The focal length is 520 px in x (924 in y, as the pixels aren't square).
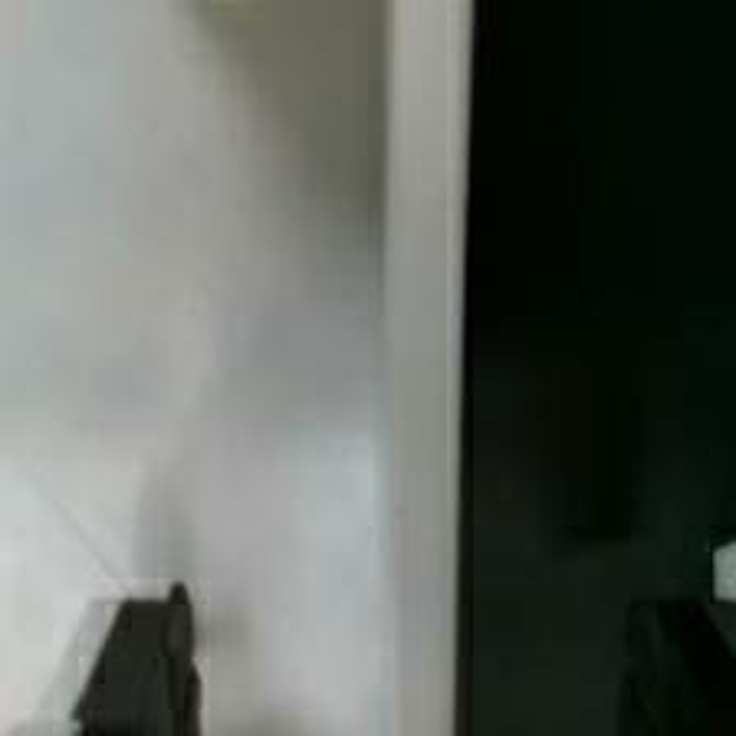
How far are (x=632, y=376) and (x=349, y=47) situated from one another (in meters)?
0.05

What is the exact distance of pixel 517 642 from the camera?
87 mm

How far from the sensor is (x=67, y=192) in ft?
0.26

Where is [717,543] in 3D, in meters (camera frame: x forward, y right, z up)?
(0.094, 0.063, -0.019)

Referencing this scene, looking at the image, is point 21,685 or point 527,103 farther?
point 21,685

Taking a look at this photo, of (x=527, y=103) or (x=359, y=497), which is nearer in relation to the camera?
(x=527, y=103)

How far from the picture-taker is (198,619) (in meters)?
0.10

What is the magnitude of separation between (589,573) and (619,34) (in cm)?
4.7

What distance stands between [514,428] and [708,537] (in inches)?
1.64

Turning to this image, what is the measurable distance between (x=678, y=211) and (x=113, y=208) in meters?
0.09

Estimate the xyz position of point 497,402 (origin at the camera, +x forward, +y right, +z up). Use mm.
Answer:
(78, 19, -3)

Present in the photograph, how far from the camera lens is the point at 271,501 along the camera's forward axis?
9.1 cm

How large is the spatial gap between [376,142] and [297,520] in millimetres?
40

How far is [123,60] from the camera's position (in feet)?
0.25

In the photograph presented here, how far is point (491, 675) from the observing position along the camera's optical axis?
0.09 m

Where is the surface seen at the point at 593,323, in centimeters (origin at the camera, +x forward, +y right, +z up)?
(7.7, 3.2, 0.3)

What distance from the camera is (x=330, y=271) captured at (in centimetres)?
8.4

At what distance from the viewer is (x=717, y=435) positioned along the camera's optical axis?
0.09 meters

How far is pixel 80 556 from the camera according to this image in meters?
0.09
